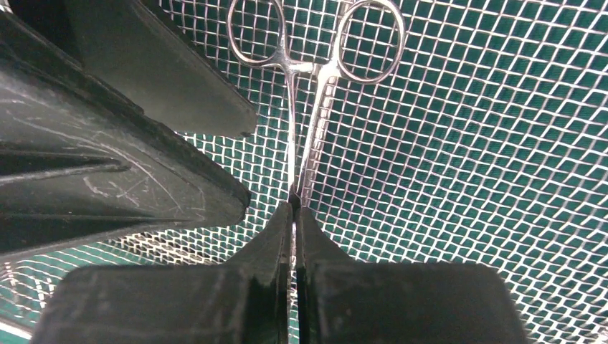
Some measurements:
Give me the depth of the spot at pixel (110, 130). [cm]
That's 8.2 centimetres.
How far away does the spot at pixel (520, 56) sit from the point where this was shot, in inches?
Approximately 4.8 inches.
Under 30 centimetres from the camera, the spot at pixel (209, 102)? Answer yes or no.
yes
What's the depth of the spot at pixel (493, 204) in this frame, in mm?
Roughly 152 millimetres from the viewpoint.
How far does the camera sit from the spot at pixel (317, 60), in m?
Looks like 0.142 metres.
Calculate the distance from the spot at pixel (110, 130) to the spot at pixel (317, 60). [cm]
Around 9.3 centimetres, point to point.
